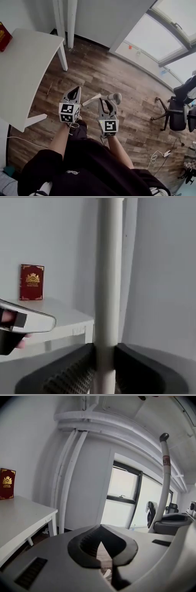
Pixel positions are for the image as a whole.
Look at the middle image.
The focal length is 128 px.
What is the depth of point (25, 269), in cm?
86.7
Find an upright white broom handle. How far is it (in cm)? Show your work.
Pixel: (108, 237)
Endpoints: (95, 284), (120, 284)
Size in pixels = 120 − 95 = 25 px
Real size ≈ 1.9 cm
Depth = focal length × real size ÷ size in pixels = 128 × 1.9 ÷ 25 = 9.7 cm
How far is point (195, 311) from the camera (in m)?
0.781
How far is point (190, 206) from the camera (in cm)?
78.7
